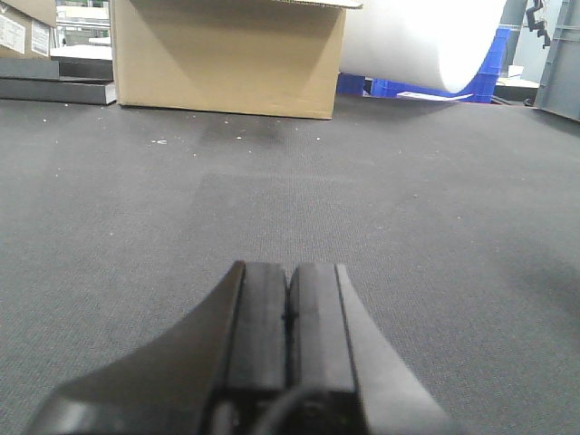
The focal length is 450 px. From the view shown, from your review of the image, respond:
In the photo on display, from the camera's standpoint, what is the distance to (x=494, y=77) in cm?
150.6

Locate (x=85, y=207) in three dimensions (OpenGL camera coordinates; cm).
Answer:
(-20.4, -1.0, -47.5)

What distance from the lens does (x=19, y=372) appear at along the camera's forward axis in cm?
26.2

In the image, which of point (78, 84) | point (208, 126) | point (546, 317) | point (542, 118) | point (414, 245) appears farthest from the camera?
point (542, 118)

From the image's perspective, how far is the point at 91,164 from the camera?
59.7 centimetres

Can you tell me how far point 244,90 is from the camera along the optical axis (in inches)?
35.71

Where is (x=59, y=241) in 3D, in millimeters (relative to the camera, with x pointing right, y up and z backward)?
(-197, -39, -405)

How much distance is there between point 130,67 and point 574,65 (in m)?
1.038

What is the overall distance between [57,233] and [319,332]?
39.4 cm

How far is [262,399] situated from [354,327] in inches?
0.94

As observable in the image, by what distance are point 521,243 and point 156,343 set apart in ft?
1.593

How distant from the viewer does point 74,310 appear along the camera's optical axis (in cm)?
31.8

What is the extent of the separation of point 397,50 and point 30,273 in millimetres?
915

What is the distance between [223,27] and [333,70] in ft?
0.773

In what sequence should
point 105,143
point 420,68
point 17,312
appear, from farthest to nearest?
point 420,68, point 105,143, point 17,312

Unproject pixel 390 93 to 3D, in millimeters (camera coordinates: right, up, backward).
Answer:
(321, 302, -1304)

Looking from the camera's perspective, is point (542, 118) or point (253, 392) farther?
point (542, 118)

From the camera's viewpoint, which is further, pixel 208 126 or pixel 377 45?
pixel 377 45

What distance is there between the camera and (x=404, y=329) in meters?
0.329

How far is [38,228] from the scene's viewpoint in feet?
1.384

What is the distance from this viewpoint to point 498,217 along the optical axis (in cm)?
53.7

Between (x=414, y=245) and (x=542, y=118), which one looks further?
(x=542, y=118)

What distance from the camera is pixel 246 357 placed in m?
0.080
